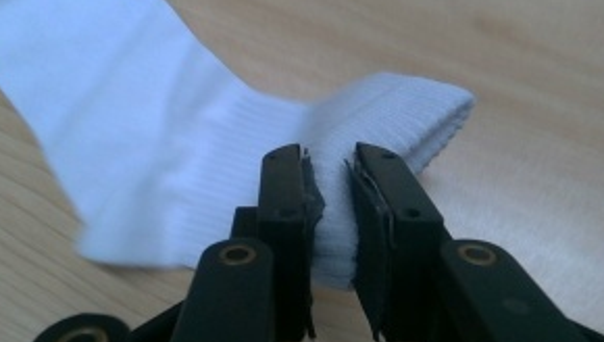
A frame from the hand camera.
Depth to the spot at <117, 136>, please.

18.7 cm

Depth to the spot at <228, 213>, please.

17.2 cm

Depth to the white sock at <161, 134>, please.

18.4 cm

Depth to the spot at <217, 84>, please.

18.7 cm

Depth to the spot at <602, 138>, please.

16.5 cm

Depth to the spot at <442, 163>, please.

16.9 cm

